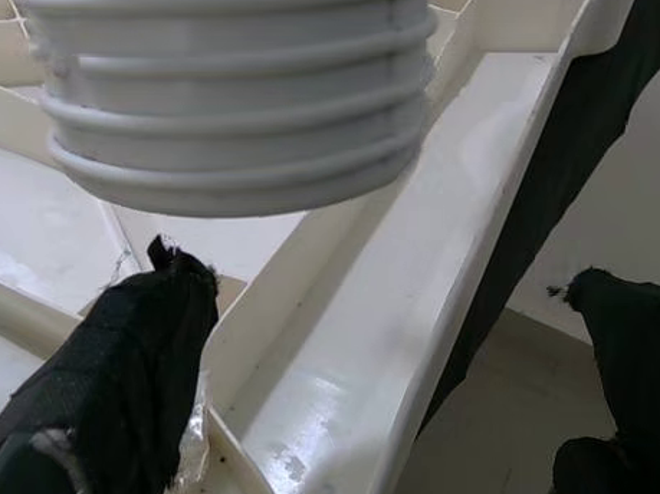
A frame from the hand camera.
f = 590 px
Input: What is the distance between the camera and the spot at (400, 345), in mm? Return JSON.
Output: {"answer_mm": 179}
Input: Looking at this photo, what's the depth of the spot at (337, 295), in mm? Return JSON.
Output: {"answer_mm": 197}
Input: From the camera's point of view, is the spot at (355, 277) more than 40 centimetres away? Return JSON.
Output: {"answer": false}
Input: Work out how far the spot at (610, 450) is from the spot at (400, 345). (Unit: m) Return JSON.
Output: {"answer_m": 0.092}
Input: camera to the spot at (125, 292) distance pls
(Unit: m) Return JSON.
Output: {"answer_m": 0.083}
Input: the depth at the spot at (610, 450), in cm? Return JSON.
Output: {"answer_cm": 8.9}
